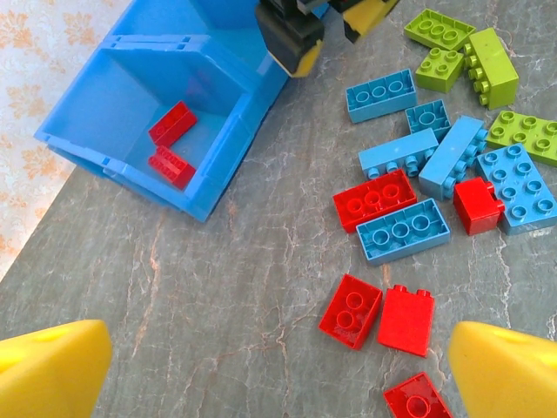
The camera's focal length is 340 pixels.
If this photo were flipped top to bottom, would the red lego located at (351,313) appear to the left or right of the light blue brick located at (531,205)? left
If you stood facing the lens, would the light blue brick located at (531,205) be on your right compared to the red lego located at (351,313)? no
